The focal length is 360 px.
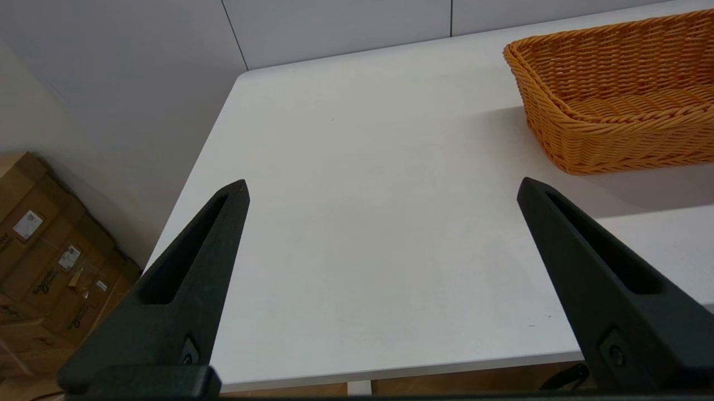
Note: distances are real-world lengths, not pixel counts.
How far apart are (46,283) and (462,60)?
99.5 cm

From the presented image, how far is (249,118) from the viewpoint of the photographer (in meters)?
0.55

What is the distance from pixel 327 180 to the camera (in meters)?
0.43

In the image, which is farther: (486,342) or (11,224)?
(11,224)

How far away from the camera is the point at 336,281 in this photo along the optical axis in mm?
328

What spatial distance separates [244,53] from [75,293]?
732 millimetres

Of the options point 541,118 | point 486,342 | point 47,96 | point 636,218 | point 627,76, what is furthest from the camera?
point 47,96

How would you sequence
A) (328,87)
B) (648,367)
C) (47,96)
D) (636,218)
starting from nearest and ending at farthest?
(648,367)
(636,218)
(328,87)
(47,96)

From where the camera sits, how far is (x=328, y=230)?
0.37 meters

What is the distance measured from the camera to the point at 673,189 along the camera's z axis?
35.0 centimetres

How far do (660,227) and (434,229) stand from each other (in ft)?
0.66

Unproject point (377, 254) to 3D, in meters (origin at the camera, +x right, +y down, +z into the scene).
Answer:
(0.014, 0.046, 0.343)

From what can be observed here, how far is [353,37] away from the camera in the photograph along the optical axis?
650 mm

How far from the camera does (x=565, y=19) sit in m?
0.65

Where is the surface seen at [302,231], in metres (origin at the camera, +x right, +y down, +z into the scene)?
(-0.063, 0.028, 0.375)

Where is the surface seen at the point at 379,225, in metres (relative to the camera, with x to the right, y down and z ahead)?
(0.017, 0.020, 0.368)

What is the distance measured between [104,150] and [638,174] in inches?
37.26

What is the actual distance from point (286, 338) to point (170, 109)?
0.61m

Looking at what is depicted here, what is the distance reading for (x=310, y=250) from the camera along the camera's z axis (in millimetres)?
357

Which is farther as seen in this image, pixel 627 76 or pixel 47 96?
pixel 47 96

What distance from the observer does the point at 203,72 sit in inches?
26.24

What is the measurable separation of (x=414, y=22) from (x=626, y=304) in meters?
0.66

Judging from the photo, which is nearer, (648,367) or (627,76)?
(648,367)
